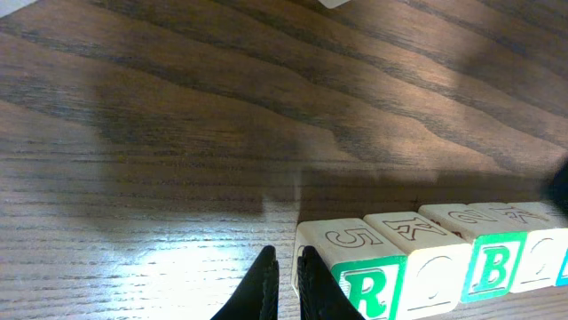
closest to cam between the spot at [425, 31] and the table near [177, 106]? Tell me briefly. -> the table near [177, 106]
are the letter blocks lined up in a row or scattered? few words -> lined up in a row
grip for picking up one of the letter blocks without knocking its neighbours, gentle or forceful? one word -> Gentle
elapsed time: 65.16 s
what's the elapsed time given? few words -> 65.16 s
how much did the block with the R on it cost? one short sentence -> Can't tell the price from a photo.
